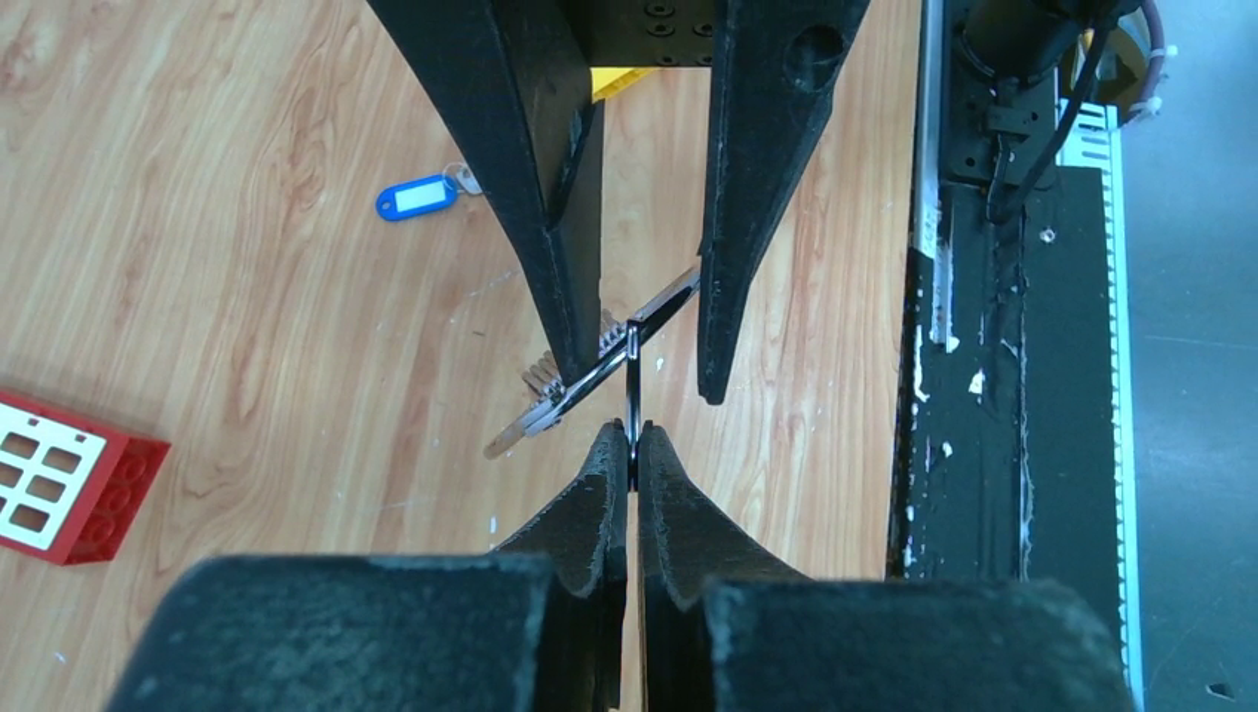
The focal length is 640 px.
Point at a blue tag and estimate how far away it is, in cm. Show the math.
Position in the image: (413, 199)
Edges: (377, 208), (456, 187)
Size in the image = √((456 − 377)² + (208 − 187)²) = 82 px
True size ≈ 4.8 cm
Depth = focal length × true size / size in the image = 640 × 4.8 / 82 = 37.5 cm
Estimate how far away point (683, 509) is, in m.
0.10
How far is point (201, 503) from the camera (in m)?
0.34
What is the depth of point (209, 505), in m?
0.34
